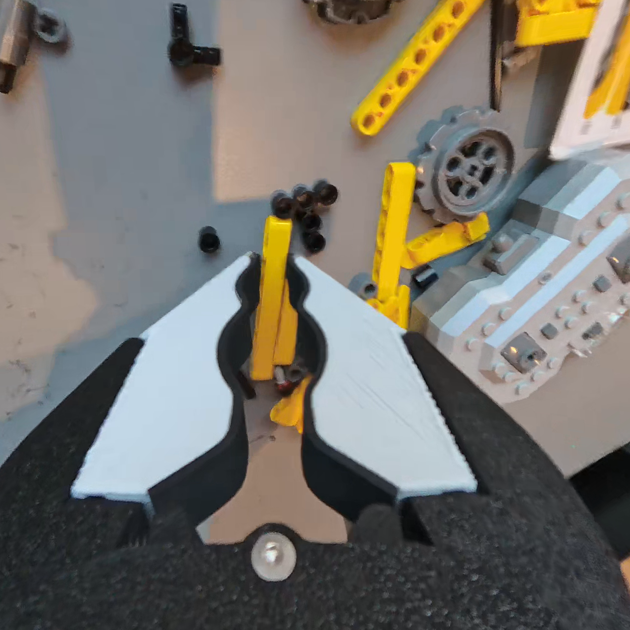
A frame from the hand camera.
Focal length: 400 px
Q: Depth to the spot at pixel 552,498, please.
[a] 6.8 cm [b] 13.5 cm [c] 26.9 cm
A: a
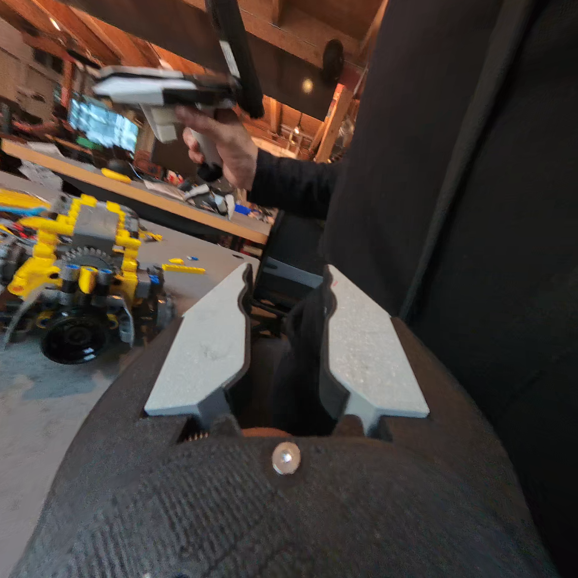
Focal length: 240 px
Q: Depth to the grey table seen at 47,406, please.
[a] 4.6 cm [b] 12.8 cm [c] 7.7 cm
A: b
